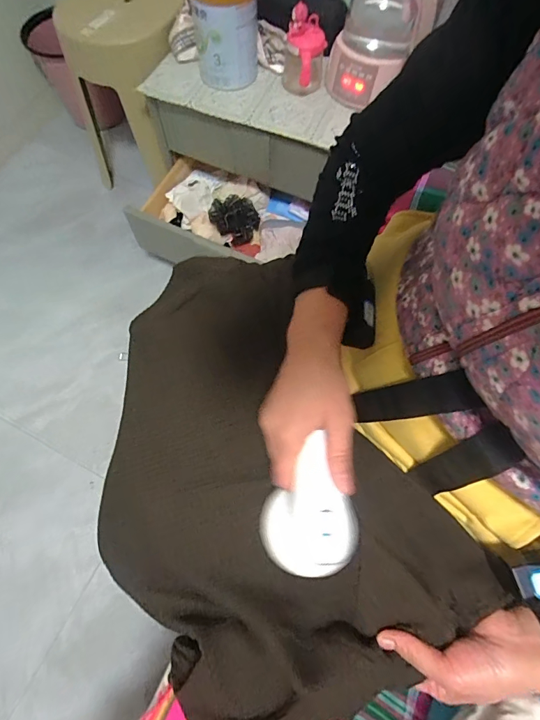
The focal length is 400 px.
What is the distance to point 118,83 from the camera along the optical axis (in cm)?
90.9

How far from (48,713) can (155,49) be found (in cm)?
139.1

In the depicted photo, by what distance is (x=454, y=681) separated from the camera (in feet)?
1.11

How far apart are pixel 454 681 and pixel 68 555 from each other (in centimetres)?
89.3

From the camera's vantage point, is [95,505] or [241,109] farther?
[95,505]

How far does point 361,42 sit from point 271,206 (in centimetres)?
40.7

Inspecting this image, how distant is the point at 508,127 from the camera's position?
21.0cm

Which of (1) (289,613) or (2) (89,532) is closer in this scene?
(1) (289,613)

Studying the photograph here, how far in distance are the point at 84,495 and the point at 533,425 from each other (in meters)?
1.00

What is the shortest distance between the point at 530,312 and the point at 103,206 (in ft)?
4.70

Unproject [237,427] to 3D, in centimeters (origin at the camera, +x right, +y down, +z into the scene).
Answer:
(-3.6, 7.1, 43.4)

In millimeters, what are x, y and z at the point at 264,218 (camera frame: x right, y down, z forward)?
(-17, -386, 1037)

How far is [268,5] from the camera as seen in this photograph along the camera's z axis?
2.402ft

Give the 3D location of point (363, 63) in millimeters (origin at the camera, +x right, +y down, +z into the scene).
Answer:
(172, -549, 686)

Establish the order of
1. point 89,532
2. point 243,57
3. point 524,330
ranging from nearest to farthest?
point 524,330 → point 243,57 → point 89,532

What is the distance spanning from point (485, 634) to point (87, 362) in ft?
3.48

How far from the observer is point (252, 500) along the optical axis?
0.41 m

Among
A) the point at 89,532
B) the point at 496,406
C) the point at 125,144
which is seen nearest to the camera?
the point at 496,406

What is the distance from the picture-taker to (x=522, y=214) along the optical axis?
209 millimetres

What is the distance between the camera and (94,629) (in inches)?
34.43

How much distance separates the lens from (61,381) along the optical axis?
1.10 m

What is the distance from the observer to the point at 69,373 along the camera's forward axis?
110.4cm

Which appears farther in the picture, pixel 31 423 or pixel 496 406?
pixel 31 423
